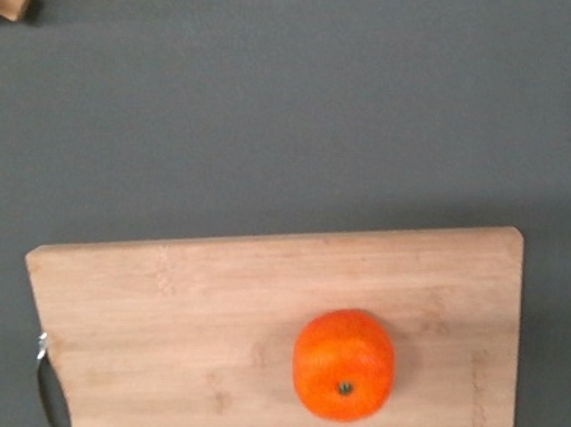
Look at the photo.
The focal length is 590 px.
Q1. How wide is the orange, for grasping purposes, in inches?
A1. 2.4 inches

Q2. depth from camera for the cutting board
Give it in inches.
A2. 16.1 inches

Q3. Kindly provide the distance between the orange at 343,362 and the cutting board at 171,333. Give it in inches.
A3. 5.2 inches

